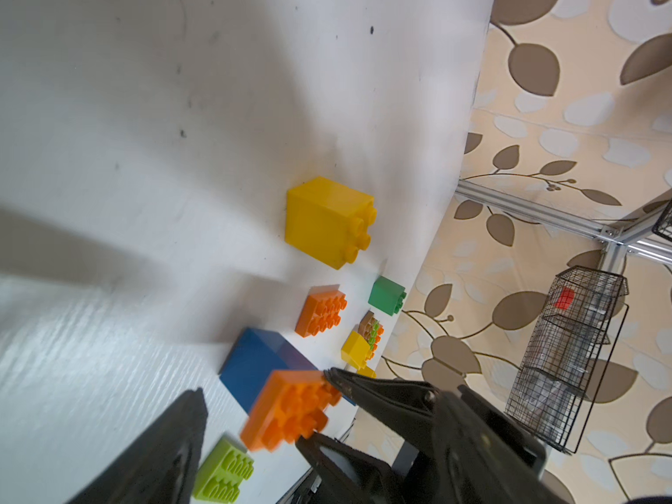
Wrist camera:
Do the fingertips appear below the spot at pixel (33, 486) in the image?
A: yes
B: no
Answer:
B
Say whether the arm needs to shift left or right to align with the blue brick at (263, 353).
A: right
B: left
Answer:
B
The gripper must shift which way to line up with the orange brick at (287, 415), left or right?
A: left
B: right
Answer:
A
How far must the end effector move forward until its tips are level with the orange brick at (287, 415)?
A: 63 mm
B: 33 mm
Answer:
B
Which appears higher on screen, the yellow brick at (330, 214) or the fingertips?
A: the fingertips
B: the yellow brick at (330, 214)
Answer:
B
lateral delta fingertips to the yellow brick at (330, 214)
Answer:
5 mm to the right
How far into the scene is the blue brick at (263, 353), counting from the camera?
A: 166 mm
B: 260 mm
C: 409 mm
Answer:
A
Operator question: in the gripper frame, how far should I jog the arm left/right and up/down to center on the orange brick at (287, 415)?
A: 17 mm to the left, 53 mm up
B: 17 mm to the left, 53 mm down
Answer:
B
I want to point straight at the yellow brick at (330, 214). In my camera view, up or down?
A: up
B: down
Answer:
A
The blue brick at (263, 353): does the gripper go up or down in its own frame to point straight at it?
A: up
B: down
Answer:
B
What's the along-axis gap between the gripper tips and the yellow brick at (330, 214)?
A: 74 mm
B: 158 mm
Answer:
A
